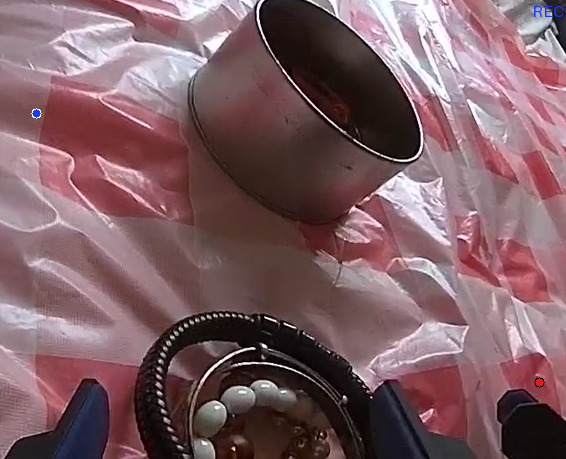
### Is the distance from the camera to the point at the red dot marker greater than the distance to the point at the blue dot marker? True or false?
true

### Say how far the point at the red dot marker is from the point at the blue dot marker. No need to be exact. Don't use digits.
twenty-seven centimetres

